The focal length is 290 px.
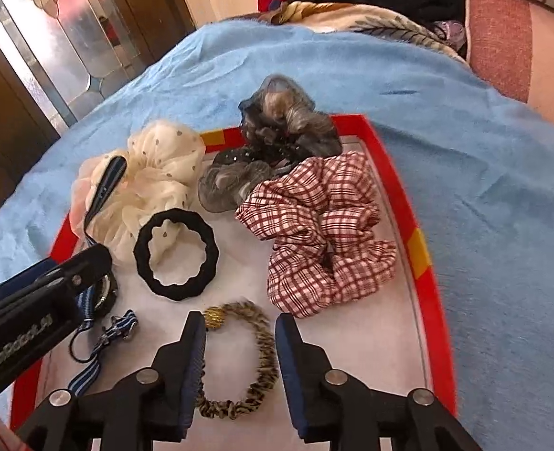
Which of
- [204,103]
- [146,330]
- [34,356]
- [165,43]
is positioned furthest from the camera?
[165,43]

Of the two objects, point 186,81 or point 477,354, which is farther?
point 186,81

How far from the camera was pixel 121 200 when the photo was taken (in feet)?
0.64

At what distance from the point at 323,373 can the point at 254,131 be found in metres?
0.17

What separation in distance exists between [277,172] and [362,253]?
75 mm

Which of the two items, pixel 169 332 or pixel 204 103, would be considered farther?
pixel 204 103

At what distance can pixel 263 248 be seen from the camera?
188 mm

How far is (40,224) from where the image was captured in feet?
0.85

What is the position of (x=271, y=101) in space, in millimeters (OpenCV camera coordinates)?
(-2, -87, 195)

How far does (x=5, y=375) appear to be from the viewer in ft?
0.17

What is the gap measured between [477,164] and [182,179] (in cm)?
25.0

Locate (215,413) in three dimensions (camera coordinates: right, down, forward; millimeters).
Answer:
(-29, 97, 126)

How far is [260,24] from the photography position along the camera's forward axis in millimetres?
430

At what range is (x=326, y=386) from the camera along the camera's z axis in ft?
0.24

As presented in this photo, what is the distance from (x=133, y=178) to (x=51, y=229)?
142mm

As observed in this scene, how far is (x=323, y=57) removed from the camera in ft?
1.16

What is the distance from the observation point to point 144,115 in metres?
0.36

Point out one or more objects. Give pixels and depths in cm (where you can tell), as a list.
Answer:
- red checked scrunchie [321,229]: 15.6 cm
- grey patterned scrunchie [273,138]: 19.9 cm
- black hair tie [175,254]
- leopard-print hair tie [248,364]
